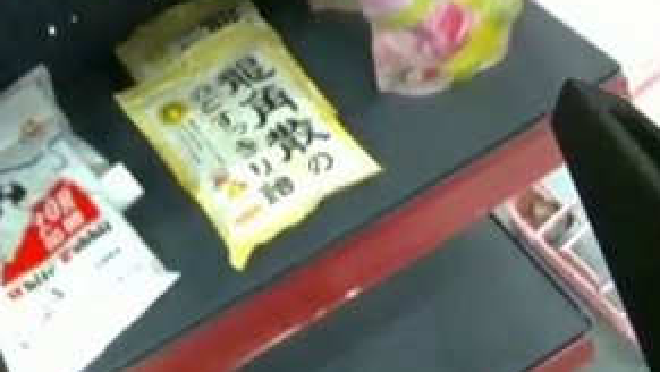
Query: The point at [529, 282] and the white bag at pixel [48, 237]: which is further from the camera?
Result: the point at [529, 282]
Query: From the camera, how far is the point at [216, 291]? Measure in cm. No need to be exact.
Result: 54 cm
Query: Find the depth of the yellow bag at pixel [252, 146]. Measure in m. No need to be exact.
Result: 0.57 m
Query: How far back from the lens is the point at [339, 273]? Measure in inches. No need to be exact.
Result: 23 in
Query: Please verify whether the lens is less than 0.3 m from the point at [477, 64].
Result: nope
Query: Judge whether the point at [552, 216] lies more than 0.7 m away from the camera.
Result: yep
